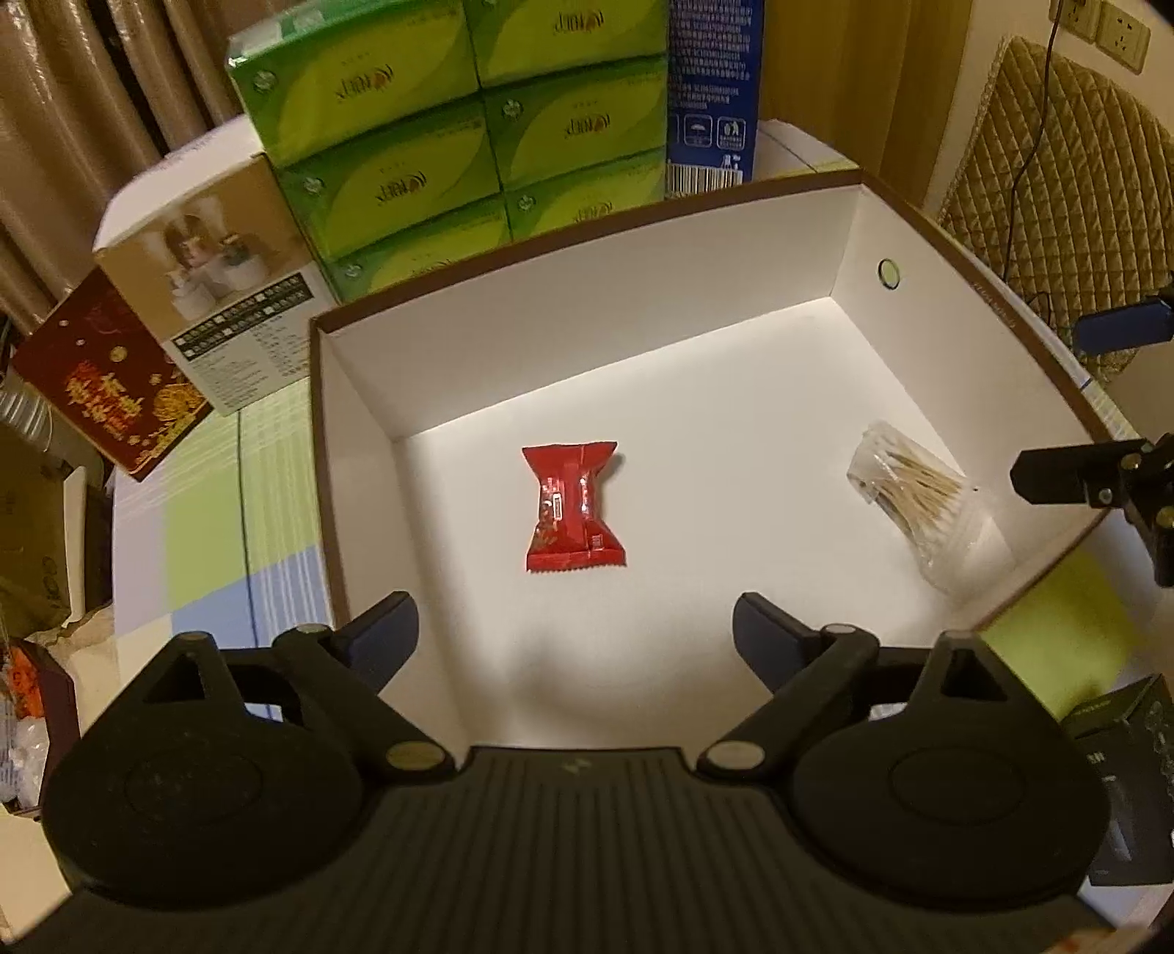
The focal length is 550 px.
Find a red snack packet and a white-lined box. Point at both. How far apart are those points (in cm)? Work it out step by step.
Red snack packet: pixel (573, 505), depth ≈ 28.2 cm
White-lined box: pixel (843, 243), depth ≈ 30.9 cm
Offset in the image plane ≈ 24.4 cm
Depth offset = 30.9 - 28.2 = 2.7 cm
Total distance = sqrt(offset in the image plane^2 + depth offset^2) = sqrt(24.4^2 + 2.7^2) = 24.5 cm
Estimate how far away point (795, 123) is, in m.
0.516
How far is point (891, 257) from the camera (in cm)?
28.1
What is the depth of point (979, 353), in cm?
23.8
